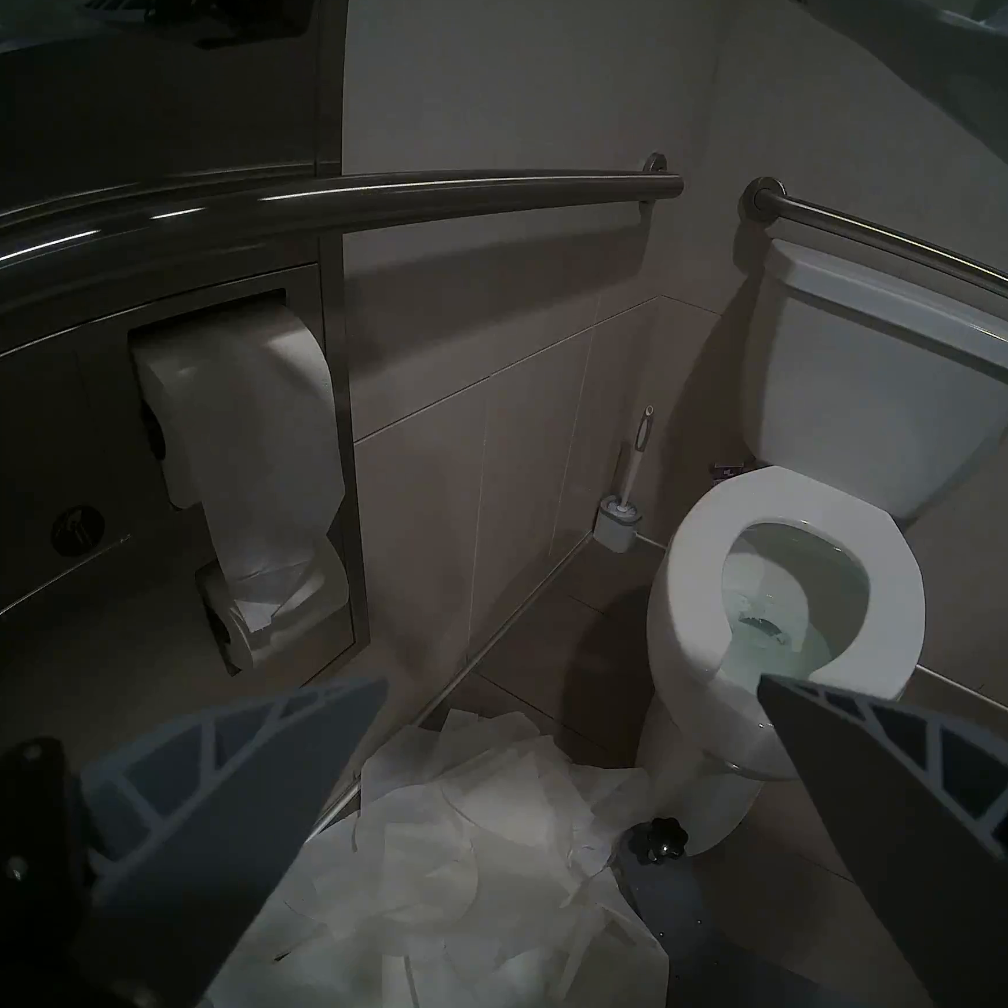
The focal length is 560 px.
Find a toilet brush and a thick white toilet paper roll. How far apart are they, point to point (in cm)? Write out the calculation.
Toilet brush: pixel (620, 518), depth ≈ 139.6 cm
Thick white toilet paper roll: pixel (234, 383), depth ≈ 35.2 cm
Difference across the image ≈ 35.8 cm
Depth difference = 139.6 - 35.2 = 104.4 cm
Distance = sqrt(difference across the image^2 + depth difference^2) = sqrt(35.8^2 + 104.4^2) = 110.4 cm
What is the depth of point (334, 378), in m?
0.487
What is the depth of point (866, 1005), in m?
0.658
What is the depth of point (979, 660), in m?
1.199
